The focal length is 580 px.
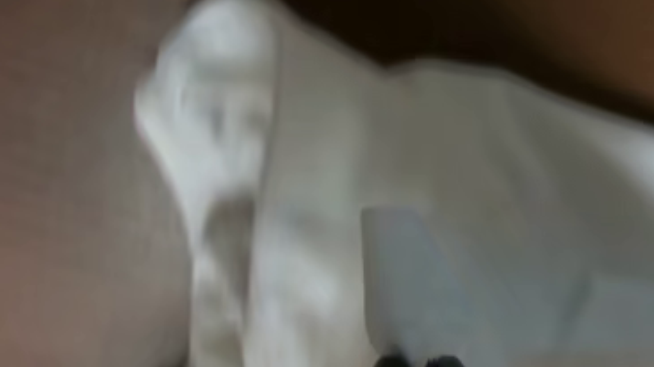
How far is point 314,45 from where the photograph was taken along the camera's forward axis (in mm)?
161

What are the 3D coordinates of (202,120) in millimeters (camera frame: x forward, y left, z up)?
(166, 33, 17)

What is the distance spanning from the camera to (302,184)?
0.17 metres

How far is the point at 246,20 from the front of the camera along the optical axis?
0.16 m

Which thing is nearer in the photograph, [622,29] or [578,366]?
[622,29]

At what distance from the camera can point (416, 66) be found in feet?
0.54

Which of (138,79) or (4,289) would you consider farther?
(4,289)

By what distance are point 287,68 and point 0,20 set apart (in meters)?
0.07

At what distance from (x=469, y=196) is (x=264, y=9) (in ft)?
0.27

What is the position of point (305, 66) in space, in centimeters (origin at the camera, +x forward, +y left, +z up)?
(16.2, 0.5, 3.2)

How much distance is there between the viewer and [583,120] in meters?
0.17

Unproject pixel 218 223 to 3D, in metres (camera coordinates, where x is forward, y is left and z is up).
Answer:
(0.176, 0.031, -0.012)

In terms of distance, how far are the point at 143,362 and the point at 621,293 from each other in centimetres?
16.5

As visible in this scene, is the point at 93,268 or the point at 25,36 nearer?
the point at 25,36

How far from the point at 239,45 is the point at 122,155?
4.8cm

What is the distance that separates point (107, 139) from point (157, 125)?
15mm

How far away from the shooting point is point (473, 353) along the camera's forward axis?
0.19 m

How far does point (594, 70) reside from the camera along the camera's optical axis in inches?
6.55

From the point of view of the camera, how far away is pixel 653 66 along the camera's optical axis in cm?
16.6

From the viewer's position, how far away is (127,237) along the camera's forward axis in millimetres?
186

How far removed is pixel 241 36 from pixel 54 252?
88mm
